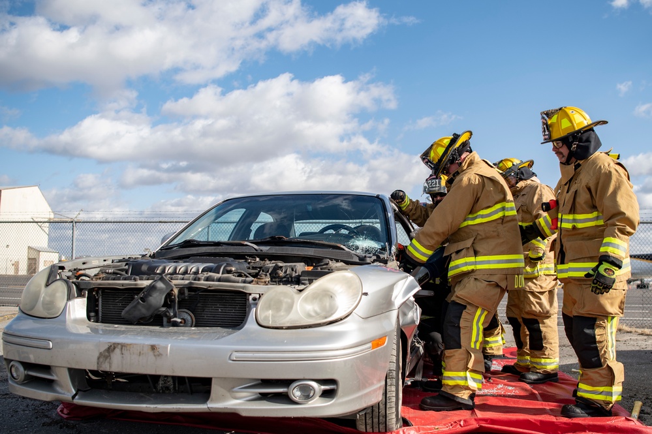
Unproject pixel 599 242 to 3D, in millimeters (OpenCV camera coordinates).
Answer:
(1739, 162, 3281)

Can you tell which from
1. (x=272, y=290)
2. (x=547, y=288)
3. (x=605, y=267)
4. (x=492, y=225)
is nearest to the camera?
(x=272, y=290)

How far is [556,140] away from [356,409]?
2.44 m

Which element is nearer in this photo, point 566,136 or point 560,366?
point 566,136

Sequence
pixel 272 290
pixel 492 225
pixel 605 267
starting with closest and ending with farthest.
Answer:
1. pixel 272 290
2. pixel 605 267
3. pixel 492 225

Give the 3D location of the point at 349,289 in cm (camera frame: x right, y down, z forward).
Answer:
(11, 34, 239)

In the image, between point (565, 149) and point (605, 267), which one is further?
point (565, 149)

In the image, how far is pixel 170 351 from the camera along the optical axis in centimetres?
218

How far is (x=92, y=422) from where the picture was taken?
3.16 meters

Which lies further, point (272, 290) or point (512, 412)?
point (512, 412)

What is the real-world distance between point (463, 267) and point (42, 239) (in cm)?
982

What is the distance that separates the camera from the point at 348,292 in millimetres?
2373

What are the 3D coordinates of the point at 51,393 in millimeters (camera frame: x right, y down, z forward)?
(-1278, 820, 2400)

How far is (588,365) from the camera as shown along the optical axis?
3.19m

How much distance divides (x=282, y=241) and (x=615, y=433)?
2240 mm

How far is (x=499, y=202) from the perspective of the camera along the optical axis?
361 centimetres

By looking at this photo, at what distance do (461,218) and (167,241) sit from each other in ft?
7.19

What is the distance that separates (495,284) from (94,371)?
8.16ft

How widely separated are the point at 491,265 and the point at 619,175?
3.17ft

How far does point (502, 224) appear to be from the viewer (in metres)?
3.61

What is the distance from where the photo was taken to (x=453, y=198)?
354 centimetres

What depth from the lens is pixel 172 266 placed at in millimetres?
2873

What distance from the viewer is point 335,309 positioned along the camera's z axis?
7.52 feet
